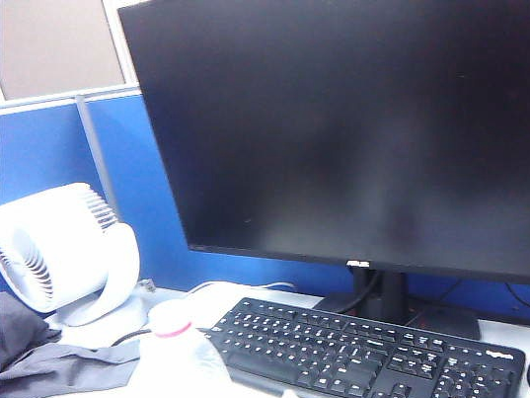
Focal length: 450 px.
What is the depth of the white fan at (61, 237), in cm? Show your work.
Actual size ≈ 24.4 cm
Opposite edges: (46, 190), (89, 322)
Apparent size = √((89 − 46)² + (322 − 190)²) = 139 px
Distance from the camera = focal length × actual size / apparent size = 450 × 24.4 / 139 = 79.0 cm
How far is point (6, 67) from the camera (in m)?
1.627
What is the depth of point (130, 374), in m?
0.655
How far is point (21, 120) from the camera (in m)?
0.838
